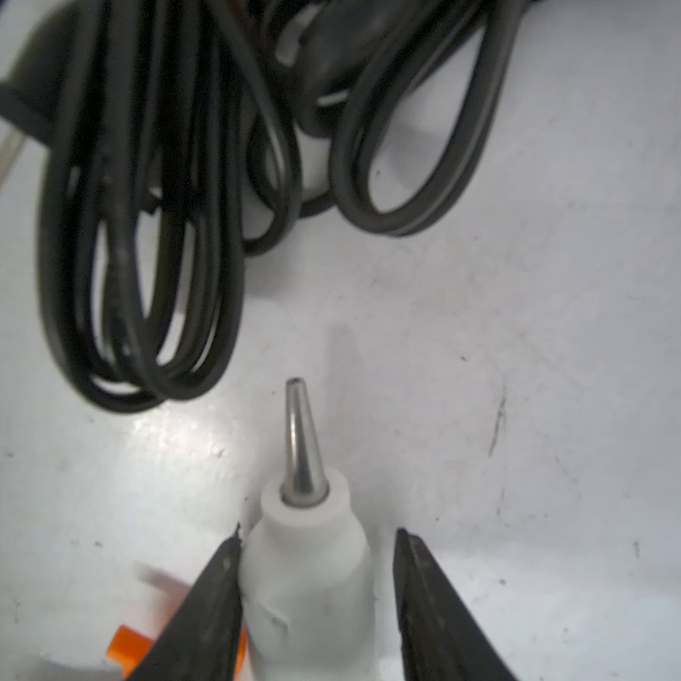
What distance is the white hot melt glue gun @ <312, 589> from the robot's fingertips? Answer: 19 mm
